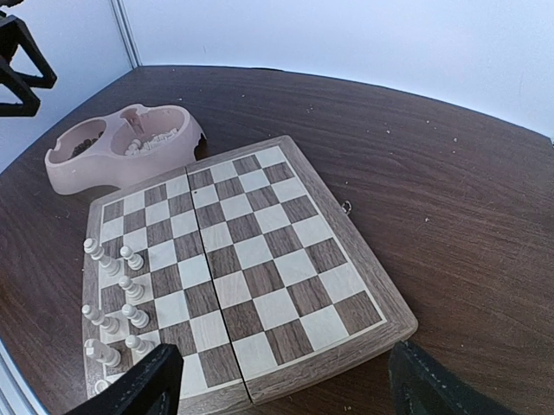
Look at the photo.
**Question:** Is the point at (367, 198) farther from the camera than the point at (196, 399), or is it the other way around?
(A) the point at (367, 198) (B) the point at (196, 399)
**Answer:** A

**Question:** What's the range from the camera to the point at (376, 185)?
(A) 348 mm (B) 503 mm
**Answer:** A

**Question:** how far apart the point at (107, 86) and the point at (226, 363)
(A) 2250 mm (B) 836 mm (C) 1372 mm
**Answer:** B

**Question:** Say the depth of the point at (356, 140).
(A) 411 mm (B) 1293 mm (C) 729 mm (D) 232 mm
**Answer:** A

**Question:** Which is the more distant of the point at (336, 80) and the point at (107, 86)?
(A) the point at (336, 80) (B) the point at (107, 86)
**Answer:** B

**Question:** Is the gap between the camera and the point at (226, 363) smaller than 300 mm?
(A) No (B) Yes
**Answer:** B

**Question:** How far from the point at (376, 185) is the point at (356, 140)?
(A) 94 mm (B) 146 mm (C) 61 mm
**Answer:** A

